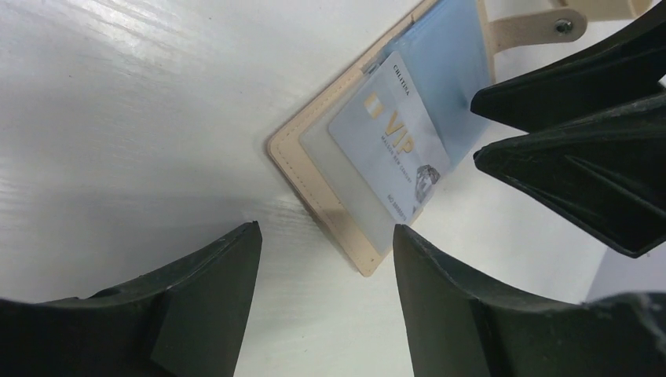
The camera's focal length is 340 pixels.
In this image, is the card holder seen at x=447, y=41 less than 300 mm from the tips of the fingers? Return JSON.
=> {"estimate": true}
